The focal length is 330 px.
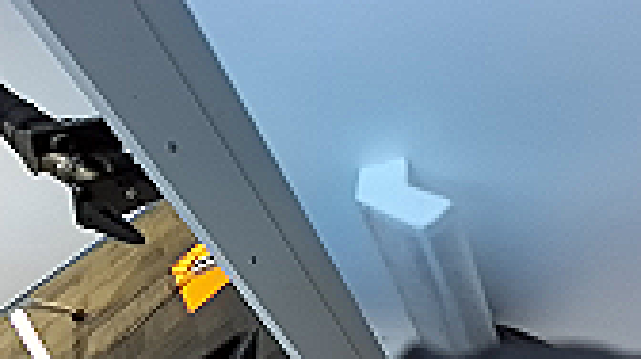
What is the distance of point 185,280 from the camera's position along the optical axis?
80.80 inches

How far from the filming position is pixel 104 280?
2.414 meters

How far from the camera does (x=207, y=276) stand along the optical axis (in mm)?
1990

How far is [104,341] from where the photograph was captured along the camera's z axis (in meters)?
1.870

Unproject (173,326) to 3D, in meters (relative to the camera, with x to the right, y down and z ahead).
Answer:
(-0.737, 0.774, 1.761)

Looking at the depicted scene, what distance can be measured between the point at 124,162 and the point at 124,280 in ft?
7.804

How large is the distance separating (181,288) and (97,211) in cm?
189.9

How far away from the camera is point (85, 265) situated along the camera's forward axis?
2.751m

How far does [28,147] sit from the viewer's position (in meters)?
0.340

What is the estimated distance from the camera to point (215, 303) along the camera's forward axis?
5.794 ft

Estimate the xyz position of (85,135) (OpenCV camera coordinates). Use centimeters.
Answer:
(-24.1, -4.9, 35.3)

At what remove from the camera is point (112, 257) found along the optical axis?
2.678 metres

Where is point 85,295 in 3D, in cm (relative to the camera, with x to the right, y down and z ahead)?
(-161.3, 81.9, 235.1)

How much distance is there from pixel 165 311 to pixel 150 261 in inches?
23.96

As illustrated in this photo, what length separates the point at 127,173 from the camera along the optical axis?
34.5 centimetres
